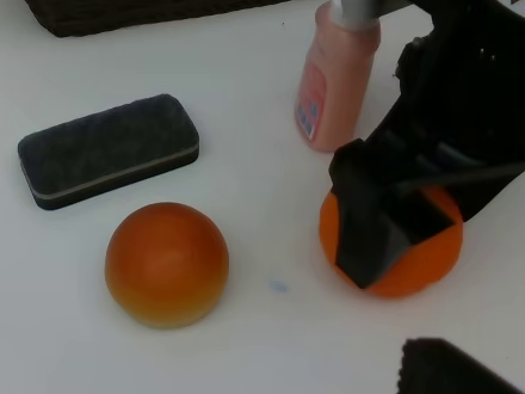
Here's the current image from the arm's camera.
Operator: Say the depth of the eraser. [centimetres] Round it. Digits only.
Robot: 46
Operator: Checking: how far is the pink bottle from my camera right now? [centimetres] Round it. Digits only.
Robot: 42
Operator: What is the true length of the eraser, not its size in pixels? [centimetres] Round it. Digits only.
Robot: 11
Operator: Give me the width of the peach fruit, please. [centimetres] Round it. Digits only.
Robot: 7
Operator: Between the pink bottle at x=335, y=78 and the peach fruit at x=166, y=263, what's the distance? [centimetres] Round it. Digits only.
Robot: 15
